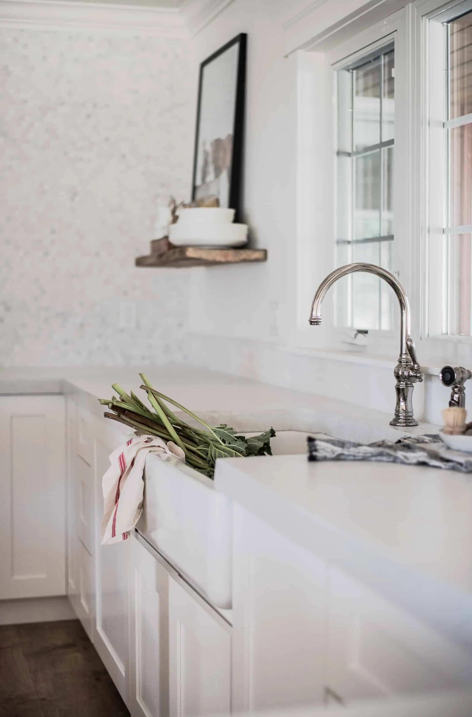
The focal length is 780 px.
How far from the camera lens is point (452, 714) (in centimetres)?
77

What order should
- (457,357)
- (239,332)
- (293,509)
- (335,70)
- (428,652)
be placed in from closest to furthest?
(428,652) → (293,509) → (457,357) → (335,70) → (239,332)

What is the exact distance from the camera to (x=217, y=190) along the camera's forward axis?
326cm

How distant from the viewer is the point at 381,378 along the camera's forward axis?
214 cm

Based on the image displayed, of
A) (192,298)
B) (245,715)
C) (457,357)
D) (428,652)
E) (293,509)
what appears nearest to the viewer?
(428,652)

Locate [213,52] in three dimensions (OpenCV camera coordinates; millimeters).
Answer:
(-100, -1333, 3422)

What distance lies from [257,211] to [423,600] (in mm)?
2352

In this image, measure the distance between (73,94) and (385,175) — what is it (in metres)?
1.88

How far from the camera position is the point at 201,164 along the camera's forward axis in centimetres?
345

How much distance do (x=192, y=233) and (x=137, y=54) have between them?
4.13ft

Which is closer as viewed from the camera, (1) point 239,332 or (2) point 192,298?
(1) point 239,332

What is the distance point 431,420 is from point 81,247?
223 cm

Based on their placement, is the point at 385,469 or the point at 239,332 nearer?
the point at 385,469

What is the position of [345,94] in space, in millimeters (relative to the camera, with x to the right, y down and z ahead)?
(355, -856, 2543)

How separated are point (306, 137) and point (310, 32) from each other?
33 cm

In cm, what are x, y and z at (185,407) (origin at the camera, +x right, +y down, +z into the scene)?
(-13, 13, 207)

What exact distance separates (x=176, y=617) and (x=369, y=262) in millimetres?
1304

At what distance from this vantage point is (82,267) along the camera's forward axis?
3.68 metres

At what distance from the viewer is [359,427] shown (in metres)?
1.93

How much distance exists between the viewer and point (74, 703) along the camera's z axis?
240 cm

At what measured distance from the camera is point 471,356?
1890 millimetres

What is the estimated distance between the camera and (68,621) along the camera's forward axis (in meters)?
3.12

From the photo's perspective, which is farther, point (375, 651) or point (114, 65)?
point (114, 65)
